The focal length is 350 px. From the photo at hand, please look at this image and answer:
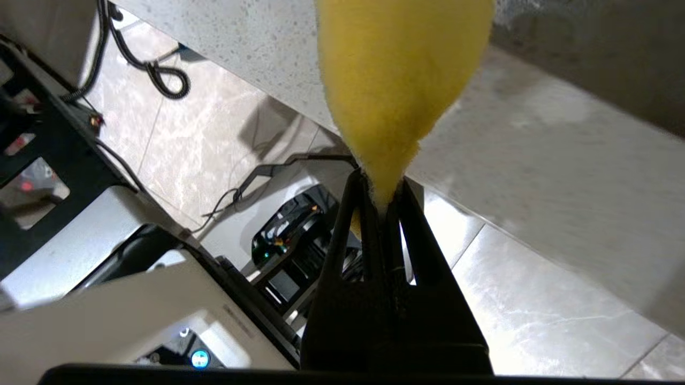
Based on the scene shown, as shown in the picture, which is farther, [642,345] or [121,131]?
[121,131]

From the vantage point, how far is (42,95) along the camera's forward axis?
360 mm

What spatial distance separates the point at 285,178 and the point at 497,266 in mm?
743

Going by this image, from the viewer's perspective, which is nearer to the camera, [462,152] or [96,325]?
[96,325]

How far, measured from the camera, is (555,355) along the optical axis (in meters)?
1.126

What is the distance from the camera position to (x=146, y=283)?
0.857 ft

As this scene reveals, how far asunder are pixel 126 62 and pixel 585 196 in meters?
1.595

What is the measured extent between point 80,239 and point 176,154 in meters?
1.134

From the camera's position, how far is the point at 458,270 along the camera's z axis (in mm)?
1162

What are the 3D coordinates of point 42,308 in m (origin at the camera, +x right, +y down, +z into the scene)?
(-0.152, 0.056, 0.172)

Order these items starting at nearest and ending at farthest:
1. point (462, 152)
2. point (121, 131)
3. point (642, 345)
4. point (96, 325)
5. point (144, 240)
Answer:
point (96, 325), point (462, 152), point (144, 240), point (642, 345), point (121, 131)

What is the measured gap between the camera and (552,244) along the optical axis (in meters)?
0.234

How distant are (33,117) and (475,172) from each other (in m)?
0.437

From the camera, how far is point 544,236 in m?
0.235

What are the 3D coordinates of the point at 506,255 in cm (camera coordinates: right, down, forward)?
(52.4, 19.2, 112.1)

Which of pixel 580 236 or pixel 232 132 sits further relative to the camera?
pixel 232 132

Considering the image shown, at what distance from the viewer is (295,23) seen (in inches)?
9.96

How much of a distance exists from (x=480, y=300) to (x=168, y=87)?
138.3 cm

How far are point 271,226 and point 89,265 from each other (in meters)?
0.711

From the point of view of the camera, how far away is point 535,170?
0.750ft

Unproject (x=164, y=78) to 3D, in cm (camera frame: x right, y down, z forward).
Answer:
(-69.5, -45.4, 131.4)

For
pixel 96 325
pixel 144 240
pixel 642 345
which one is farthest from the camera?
pixel 642 345

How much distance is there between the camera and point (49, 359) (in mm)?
155
